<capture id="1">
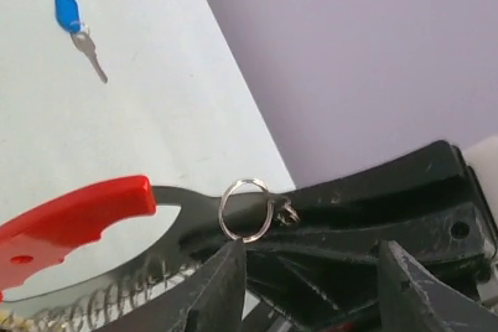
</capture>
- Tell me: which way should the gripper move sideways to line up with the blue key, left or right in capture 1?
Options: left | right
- left
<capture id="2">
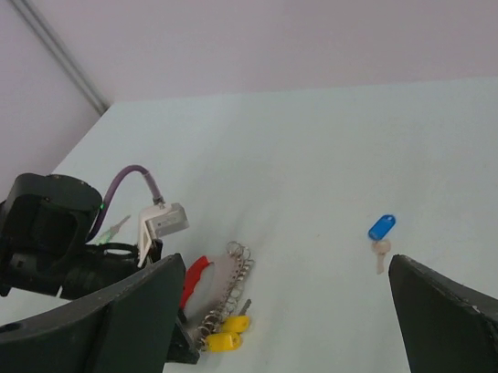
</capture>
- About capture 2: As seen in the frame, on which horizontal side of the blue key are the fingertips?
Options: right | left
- left
